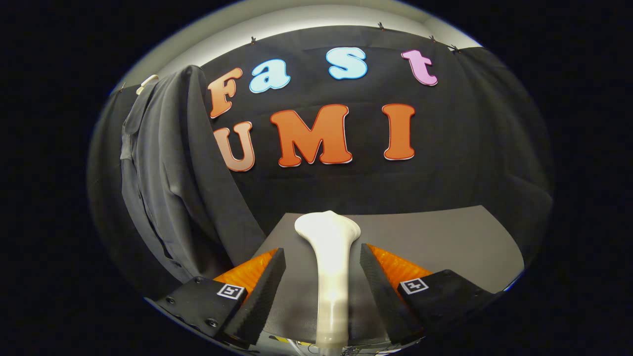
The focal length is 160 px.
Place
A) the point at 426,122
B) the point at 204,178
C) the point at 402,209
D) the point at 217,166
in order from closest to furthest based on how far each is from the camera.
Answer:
the point at 204,178
the point at 217,166
the point at 426,122
the point at 402,209

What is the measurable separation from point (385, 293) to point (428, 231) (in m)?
0.313

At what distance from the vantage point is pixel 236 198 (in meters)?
0.244

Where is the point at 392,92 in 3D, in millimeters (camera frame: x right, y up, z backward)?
(336, 499, -595)

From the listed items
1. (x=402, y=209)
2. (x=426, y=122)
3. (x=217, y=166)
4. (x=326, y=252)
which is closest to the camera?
(x=217, y=166)

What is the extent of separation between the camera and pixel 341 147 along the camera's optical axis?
28.73 inches

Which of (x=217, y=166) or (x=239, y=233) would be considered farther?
(x=239, y=233)

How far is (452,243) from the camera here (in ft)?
0.765

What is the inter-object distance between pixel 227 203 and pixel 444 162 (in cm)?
94.4

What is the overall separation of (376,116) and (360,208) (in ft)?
1.780

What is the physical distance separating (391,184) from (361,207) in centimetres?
21.4

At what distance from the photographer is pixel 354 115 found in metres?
0.670

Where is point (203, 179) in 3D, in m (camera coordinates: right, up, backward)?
(-0.163, 0.009, -0.182)

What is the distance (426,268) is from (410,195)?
666 millimetres

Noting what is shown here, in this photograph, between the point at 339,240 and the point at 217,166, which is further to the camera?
the point at 339,240

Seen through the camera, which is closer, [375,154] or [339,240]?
[339,240]

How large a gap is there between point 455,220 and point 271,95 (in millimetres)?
914

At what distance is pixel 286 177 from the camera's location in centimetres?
81.0

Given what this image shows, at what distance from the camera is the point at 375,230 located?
34.3 centimetres

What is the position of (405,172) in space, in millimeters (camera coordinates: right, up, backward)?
(425, 69, -743)

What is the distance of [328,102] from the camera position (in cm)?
65.6

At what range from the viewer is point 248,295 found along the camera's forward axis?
2.52 inches

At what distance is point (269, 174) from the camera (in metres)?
0.813
